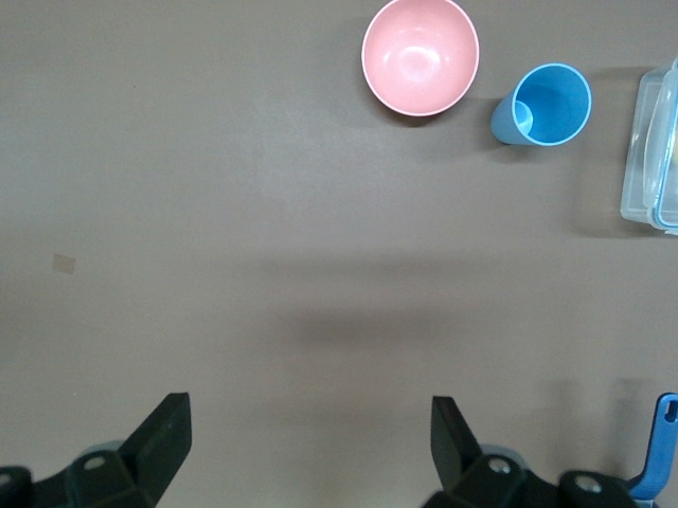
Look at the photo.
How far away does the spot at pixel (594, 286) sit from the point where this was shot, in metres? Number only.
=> 0.563
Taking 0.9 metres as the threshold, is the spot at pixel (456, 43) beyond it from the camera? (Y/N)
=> N
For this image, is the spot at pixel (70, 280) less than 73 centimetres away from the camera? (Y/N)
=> Y
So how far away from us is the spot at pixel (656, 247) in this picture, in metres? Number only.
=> 0.554
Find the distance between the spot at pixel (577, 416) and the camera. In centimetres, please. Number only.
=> 59.3
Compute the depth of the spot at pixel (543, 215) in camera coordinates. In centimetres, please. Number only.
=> 54.9
